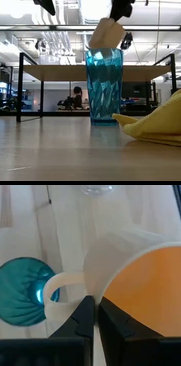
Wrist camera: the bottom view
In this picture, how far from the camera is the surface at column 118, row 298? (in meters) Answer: I'd estimate 0.157m.
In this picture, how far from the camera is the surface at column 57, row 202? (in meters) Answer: I'd estimate 0.241m.
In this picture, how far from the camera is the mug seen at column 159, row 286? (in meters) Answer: I'd estimate 0.154m.
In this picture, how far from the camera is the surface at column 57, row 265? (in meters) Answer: I'd estimate 0.365m.
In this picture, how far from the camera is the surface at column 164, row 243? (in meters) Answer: I'd estimate 0.098m.
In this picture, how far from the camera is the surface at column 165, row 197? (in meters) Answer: I'd estimate 0.272m.
